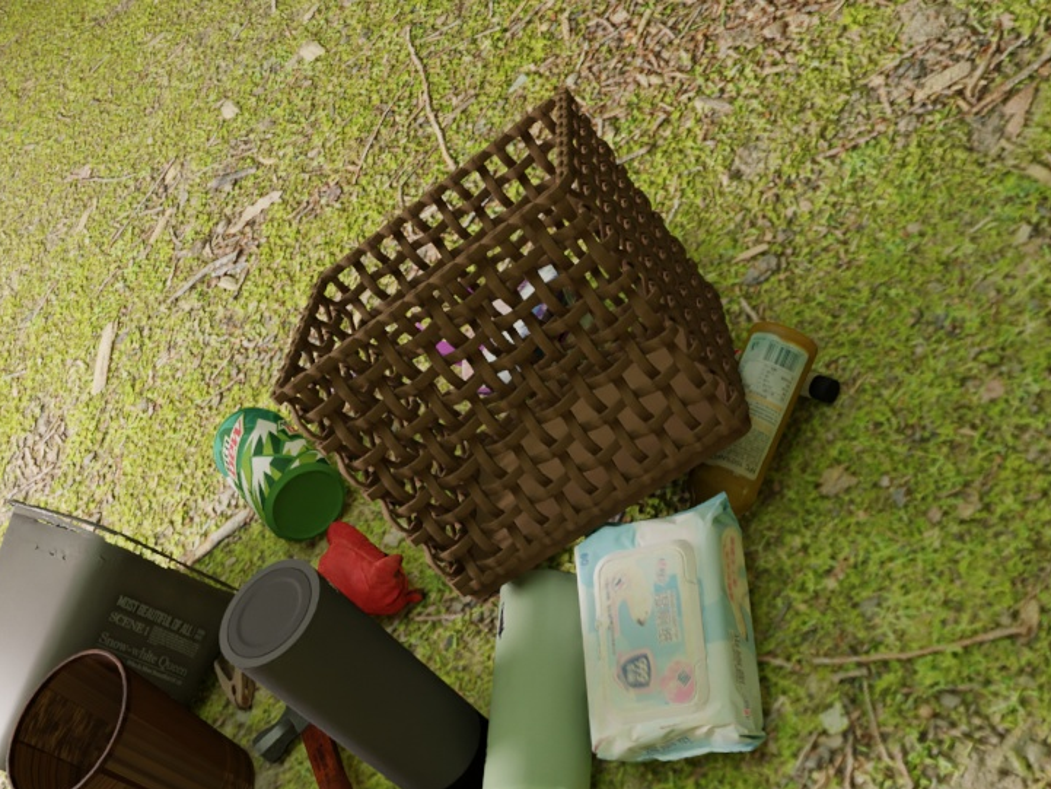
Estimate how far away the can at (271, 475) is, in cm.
127.6
